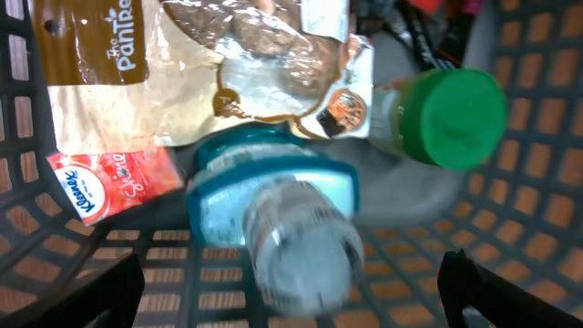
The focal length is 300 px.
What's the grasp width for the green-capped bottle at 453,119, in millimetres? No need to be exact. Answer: 61 millimetres
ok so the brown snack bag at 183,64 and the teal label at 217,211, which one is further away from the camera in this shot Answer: the brown snack bag
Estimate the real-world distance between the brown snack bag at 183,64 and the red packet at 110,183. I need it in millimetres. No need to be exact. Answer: 93 millimetres
